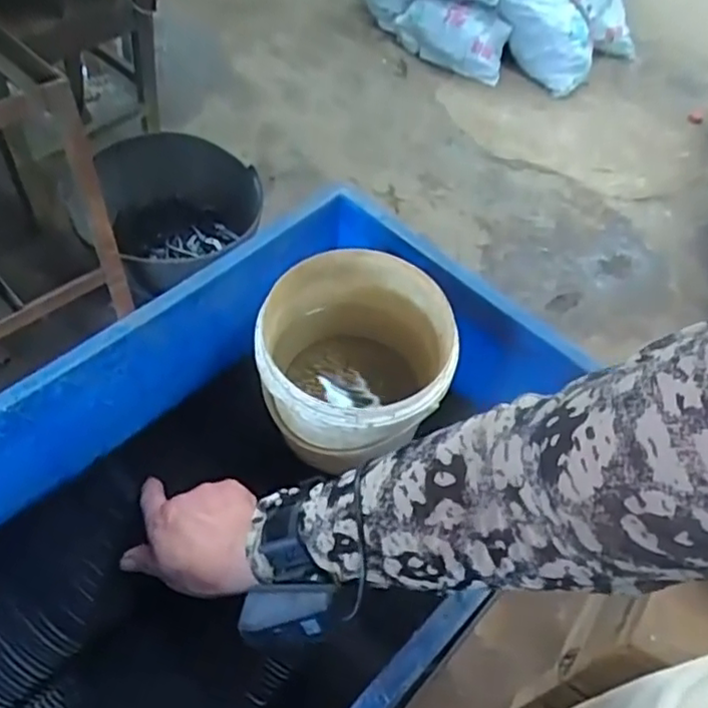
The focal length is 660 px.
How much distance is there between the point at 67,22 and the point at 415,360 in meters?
1.313

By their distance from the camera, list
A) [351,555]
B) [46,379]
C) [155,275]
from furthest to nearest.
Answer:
[155,275] > [46,379] > [351,555]

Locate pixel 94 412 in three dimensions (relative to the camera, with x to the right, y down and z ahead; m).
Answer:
(-0.214, 0.048, 0.545)

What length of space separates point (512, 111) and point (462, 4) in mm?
465

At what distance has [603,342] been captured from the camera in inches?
66.85

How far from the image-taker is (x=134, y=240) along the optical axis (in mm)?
1572

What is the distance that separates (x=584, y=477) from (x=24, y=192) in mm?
1623

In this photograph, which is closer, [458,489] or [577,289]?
[458,489]

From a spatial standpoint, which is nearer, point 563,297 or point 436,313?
point 436,313

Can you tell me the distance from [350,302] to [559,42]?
2.260 m

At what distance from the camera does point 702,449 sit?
205 mm

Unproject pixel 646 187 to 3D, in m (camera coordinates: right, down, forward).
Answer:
(0.937, -0.535, 2.118)

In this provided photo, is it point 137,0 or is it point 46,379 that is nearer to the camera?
point 46,379

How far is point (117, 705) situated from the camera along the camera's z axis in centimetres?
49.6

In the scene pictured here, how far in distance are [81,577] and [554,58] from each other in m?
2.463

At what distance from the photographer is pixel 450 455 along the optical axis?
33.2 cm

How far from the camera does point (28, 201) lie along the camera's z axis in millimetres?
1565

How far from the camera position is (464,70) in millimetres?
2359

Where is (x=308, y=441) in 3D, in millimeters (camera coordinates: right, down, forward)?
(-38, 73, 551)

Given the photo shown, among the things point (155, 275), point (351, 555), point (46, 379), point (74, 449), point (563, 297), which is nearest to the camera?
point (351, 555)

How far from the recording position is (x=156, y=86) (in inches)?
65.61

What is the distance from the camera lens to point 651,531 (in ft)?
0.764
